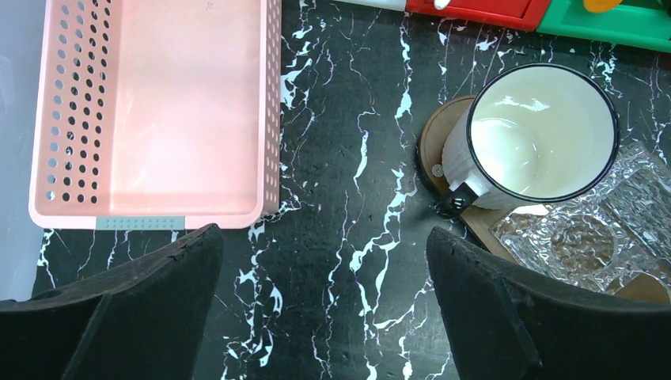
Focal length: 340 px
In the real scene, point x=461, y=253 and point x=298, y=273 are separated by 9.7in, point to point.
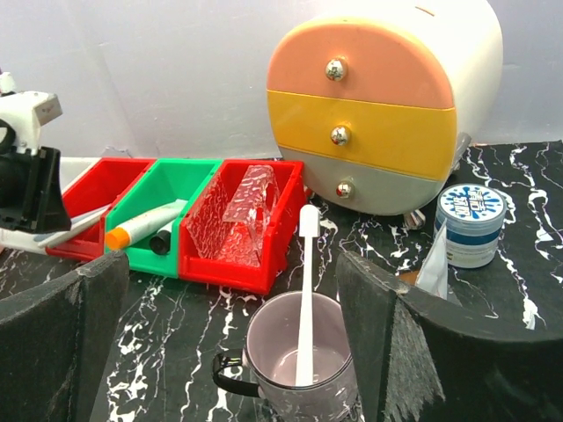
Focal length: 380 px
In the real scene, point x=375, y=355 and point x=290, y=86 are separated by 15.2in, point to point.
